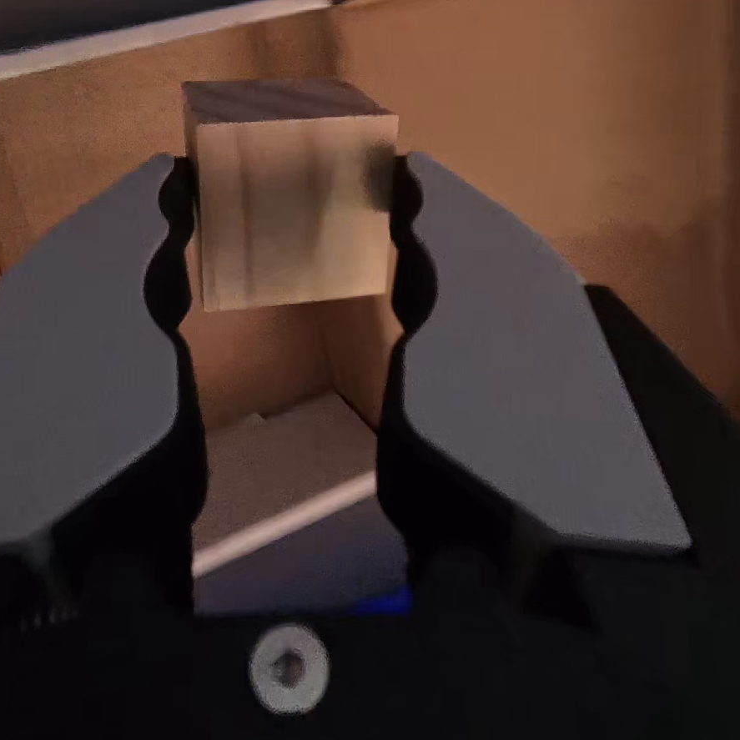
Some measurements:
the wooden cube at column 294, row 216 observed depth (cm) ... 12.7
nearer of the spot at pixel column 564, row 20 and the spot at pixel column 63, row 180 ... spot at pixel column 564, row 20
estimated depth of the spot at pixel column 400, row 57 (cm) ... 16.7
the wooden cube at column 294, row 216 / the spot at pixel column 487, row 249 distance (cm) ... 4.2
